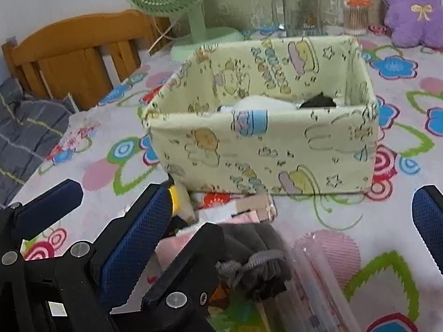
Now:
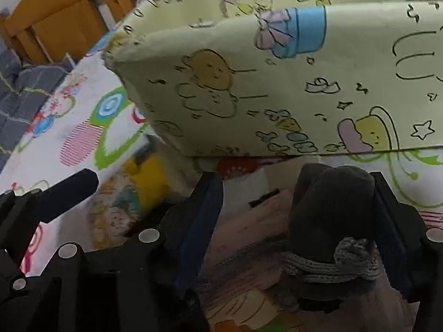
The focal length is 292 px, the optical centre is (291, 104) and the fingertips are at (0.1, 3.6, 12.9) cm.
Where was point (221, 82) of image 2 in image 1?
[211, 146]
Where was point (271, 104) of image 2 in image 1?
[239, 160]
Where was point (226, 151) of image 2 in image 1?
[211, 188]
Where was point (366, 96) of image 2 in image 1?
[293, 159]
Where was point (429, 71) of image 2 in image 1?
[329, 145]
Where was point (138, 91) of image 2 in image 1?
[161, 145]
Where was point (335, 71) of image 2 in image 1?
[274, 144]
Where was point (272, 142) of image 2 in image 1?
[239, 184]
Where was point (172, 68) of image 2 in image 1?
[184, 135]
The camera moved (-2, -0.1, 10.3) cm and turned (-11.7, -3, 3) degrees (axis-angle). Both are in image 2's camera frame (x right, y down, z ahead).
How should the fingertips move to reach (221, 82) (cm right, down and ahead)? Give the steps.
Same point in image 1: (211, 146)
Lens distortion: small
With the camera's turn undone = (211, 146) rotated by (11.7, 3, -3) degrees = (229, 90)
Parallax in x = 229 - 221 = 8 px, too small to triangulate
Estimated depth ≈ 13.0 cm
Right of the camera = (x - centre x) × depth / focal length = (221 - 291) × 13.0 / 292 = -3.1 cm
Down from the camera = (y - centre y) × depth / focal length = (82 - 104) × 13.0 / 292 = -1.0 cm
Offset = (right, down, depth) - fingertips = (-3.1, -1.0, 13.0) - (0.1, 3.6, 12.9) = (-3.2, -4.6, 0.1) cm
If I closed now, would that point be between the fingertips? no
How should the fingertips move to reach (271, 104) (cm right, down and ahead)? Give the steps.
Same point in image 1: (239, 160)
Lens distortion: too large to triangulate
Estimated depth ≈ 13.8 cm
Right of the camera = (x - centre x) × depth / focal length = (271 - 291) × 13.8 / 292 = -0.9 cm
Down from the camera = (y - centre y) × depth / focal length = (104 - 104) × 13.8 / 292 = 0.0 cm
Offset = (right, down, depth) - fingertips = (-0.9, 0.0, 13.8) - (0.1, 3.6, 12.9) = (-1.0, -3.6, 0.9) cm
If I closed now, would that point be between the fingertips? no
